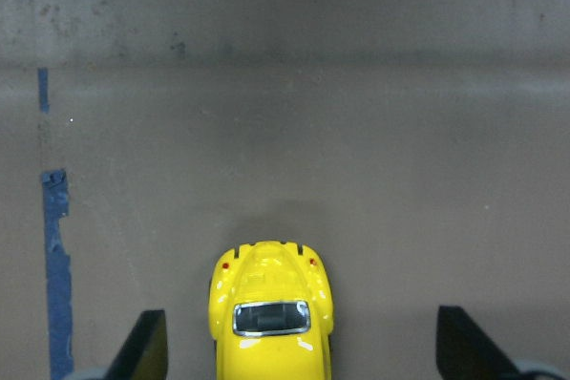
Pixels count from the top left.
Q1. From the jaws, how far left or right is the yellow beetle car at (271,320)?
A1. 10 millimetres left

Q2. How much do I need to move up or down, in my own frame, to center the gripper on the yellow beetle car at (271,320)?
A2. 4 millimetres up

